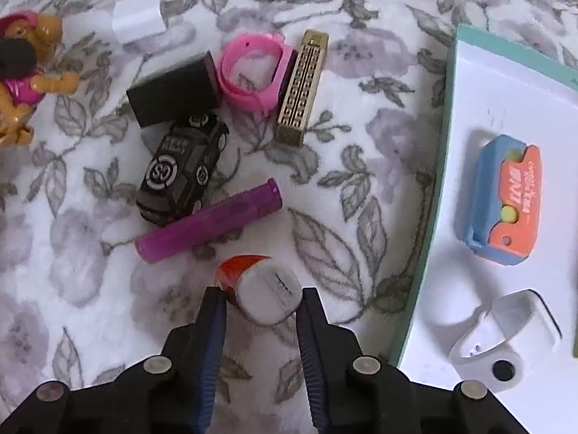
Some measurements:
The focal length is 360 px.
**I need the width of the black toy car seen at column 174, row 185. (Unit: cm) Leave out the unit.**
3.4

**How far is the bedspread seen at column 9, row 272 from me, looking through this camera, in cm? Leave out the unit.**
20.3

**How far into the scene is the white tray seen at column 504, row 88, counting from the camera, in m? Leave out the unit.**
0.200

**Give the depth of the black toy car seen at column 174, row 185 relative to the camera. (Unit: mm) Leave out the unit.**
180

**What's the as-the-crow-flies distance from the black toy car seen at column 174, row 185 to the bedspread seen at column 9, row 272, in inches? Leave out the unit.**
5.7

